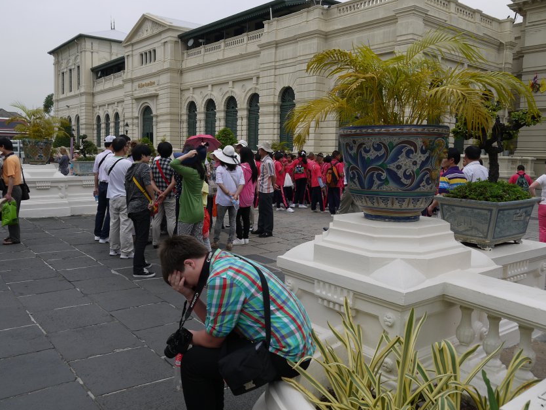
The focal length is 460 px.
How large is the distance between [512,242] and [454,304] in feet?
5.92

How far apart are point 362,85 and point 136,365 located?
2.75m

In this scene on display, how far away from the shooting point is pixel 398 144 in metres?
2.90

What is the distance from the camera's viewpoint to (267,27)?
25019 mm

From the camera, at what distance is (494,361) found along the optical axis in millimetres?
2622

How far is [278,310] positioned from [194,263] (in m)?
0.49

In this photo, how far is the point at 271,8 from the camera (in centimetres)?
2720

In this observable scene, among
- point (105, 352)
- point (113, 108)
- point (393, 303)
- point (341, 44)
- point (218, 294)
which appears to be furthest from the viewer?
point (113, 108)

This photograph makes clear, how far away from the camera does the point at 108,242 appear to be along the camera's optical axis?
844 centimetres

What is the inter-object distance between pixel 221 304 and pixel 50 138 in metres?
15.3

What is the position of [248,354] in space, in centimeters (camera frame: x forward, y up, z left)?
(220, -72, 12)

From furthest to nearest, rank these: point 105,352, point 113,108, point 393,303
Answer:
point 113,108, point 105,352, point 393,303

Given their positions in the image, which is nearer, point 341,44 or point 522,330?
point 522,330

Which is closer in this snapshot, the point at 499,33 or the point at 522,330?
the point at 522,330

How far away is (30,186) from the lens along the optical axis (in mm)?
11221

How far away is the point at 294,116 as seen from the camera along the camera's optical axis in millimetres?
3559

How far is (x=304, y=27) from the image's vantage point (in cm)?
2285

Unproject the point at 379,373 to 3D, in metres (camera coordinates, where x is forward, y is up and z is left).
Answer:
(2.35, -0.86, -0.54)

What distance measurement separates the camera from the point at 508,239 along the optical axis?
4054mm

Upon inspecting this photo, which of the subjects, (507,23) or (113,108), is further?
(113,108)

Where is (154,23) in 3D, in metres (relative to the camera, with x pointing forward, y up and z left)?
(35.23, 14.03, 9.14)

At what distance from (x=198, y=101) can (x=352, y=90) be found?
30.6 metres

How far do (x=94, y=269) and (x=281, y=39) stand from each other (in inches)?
807
